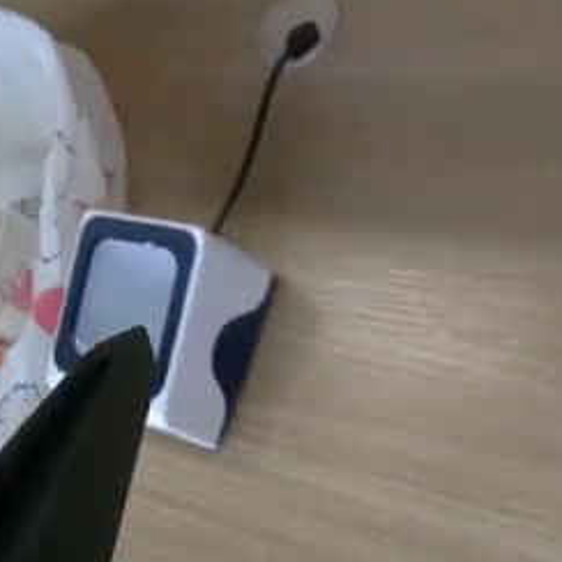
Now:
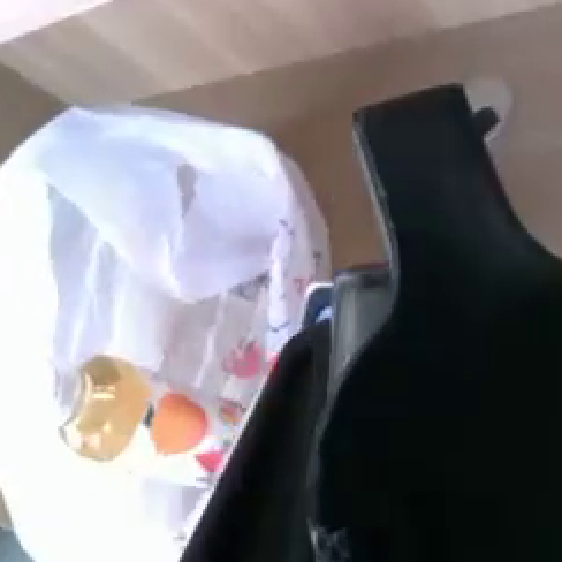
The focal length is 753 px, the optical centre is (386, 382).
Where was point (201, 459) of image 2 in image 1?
out of view
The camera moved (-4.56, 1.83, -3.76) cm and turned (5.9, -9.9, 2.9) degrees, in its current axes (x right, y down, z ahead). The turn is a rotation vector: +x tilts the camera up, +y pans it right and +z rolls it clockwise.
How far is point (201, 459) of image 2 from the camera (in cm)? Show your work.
In image 1: out of view, so can't triangulate
Depth by eye ~ 49.5 cm
